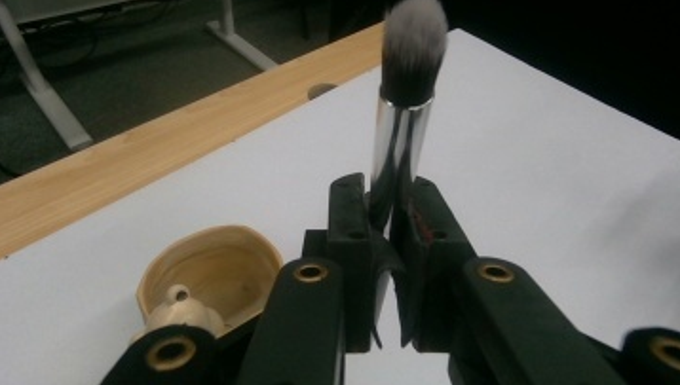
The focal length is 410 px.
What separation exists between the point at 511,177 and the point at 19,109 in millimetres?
1628

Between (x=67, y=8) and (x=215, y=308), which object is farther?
(x=67, y=8)

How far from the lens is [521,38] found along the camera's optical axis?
2.718 feet

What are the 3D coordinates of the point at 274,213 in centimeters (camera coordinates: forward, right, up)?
(35.1, -5.6, -1.8)

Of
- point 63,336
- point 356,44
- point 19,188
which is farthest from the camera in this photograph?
point 356,44

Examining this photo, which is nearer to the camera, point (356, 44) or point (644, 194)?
point (644, 194)

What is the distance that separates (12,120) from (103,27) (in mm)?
627

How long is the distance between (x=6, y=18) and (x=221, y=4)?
714 millimetres

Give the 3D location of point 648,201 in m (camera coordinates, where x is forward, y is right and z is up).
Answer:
(0.408, 0.307, -0.009)

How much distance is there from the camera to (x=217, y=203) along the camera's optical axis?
35.1cm

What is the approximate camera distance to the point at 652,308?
33.0cm

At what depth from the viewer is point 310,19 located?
2.004 meters

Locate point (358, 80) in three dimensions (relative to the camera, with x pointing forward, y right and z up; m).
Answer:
(0.493, 0.021, 0.135)

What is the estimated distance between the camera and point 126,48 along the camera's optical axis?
167.5 cm

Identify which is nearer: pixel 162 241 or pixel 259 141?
pixel 162 241

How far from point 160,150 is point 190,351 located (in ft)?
1.292

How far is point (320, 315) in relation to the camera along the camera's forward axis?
63 mm

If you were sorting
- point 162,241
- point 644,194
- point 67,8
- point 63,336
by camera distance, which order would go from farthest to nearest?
point 67,8 > point 644,194 > point 162,241 > point 63,336

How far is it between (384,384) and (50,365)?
21.1cm

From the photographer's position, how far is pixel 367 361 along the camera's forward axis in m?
0.278

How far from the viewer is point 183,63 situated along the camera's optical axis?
1.647 m

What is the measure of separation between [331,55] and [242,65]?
4.070 feet

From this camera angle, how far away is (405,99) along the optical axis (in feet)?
0.238
